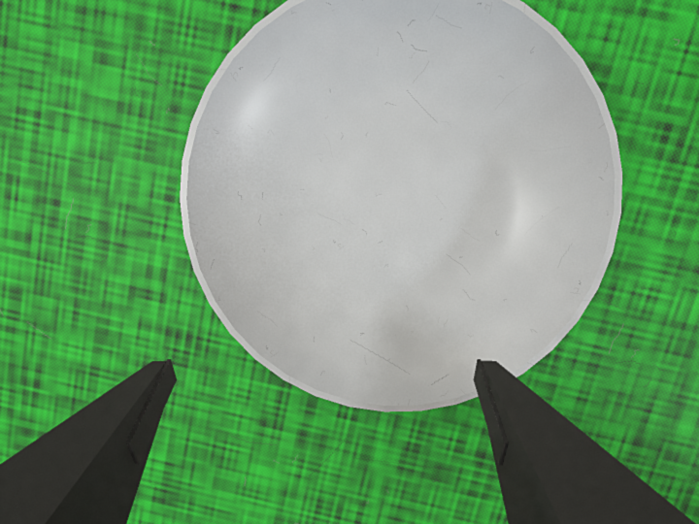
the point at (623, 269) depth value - 22.9 cm.
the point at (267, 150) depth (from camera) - 22.0 cm.
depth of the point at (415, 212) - 22.7 cm.
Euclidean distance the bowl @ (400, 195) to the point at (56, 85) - 18.5 cm.
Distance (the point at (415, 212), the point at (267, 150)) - 7.9 cm.
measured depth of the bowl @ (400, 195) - 22.6 cm.
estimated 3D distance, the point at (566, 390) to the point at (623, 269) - 7.0 cm.
